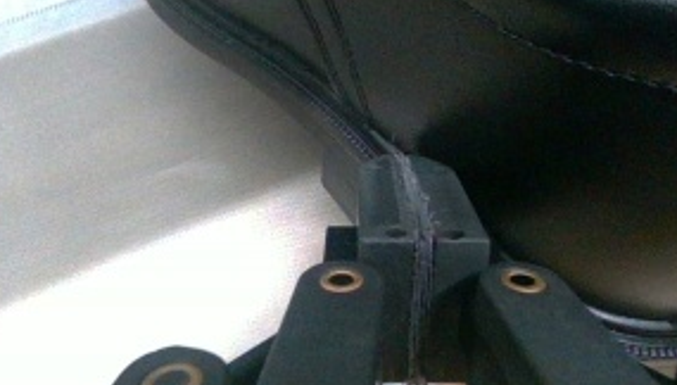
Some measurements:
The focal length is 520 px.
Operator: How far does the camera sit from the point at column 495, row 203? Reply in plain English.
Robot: 9.3 cm from the camera.
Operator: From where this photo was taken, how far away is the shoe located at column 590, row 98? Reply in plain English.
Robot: It's 7.9 cm away.
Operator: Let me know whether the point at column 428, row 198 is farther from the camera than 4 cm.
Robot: Yes
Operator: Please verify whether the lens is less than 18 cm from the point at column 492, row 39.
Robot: Yes
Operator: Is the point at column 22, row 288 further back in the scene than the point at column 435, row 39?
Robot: Yes
